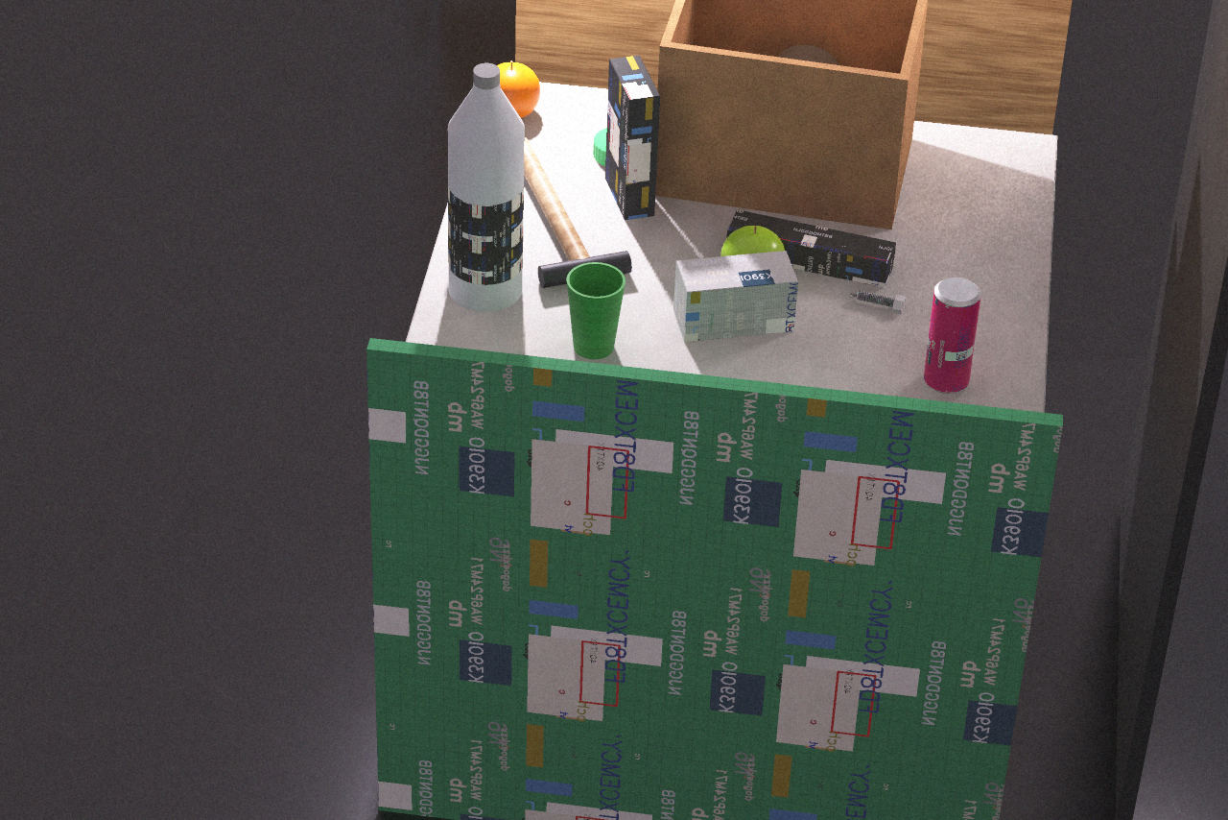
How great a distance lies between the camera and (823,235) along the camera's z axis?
3723 mm

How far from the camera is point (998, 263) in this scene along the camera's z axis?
3.755 m

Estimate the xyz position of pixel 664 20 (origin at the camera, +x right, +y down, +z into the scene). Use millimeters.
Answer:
(70, -543, 4310)

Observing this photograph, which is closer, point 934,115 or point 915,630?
point 915,630

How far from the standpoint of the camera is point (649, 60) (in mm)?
4356

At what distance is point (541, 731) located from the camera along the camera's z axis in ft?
12.294

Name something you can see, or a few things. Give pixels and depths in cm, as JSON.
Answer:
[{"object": "hammer", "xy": [562, 228], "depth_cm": 374.2}]

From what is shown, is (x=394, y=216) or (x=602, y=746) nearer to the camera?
(x=602, y=746)

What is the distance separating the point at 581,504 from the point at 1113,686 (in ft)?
3.100

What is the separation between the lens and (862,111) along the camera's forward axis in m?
3.701

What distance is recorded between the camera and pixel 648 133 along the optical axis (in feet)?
12.216

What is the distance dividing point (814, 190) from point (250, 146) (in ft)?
4.775

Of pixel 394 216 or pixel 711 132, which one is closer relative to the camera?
pixel 711 132

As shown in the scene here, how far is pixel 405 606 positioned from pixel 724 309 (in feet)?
1.686

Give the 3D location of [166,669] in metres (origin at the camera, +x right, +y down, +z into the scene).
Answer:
(-0.588, 0.341, 4.057)

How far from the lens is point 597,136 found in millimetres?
3896

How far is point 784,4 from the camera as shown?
3.851 metres

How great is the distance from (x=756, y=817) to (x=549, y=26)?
3.953ft
